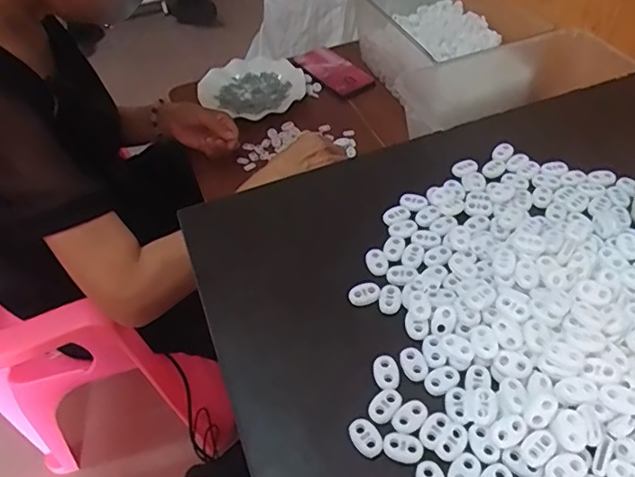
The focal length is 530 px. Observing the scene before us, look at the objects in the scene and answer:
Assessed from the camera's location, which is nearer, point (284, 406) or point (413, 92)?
point (284, 406)

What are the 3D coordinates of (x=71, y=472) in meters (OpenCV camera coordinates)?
(-0.504, 0.481, 1.097)

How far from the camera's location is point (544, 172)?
1.435ft

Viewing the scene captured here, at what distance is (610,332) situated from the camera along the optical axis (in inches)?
12.41

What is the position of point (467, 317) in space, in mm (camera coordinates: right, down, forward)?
(99, 52, 343)

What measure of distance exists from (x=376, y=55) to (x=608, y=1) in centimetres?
37.6

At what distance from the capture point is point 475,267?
0.370 m

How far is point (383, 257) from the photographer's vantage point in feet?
1.281

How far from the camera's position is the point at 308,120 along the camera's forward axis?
2.884 feet

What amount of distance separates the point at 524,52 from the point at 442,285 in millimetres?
538

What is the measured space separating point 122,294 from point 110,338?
268mm

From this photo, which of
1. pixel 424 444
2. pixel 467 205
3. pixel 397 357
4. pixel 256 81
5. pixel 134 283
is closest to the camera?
pixel 424 444

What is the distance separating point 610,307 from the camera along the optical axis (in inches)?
12.74

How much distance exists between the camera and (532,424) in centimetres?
29.1

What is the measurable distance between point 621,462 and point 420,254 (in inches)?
7.04

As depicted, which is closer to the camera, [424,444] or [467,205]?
[424,444]

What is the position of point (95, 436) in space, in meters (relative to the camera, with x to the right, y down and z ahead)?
(-0.473, 0.422, 1.135)

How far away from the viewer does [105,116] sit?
78.6 centimetres

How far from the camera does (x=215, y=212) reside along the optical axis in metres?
0.445

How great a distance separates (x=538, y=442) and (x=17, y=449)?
1.186 m

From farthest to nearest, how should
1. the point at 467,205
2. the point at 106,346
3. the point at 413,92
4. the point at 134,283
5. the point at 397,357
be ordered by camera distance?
the point at 106,346 > the point at 413,92 > the point at 134,283 > the point at 467,205 > the point at 397,357

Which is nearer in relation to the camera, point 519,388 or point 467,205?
point 519,388
